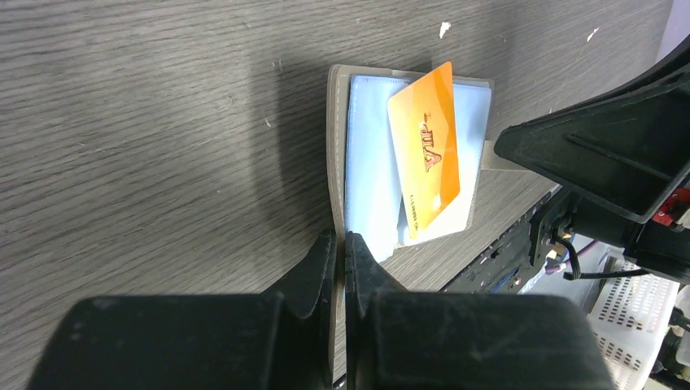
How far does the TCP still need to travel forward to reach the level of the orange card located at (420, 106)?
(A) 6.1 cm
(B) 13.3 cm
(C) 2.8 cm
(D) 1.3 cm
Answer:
A
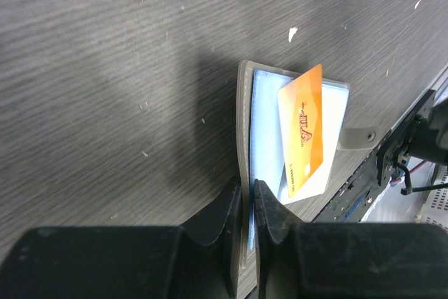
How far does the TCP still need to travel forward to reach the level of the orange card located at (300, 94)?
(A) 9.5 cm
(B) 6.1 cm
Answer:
B
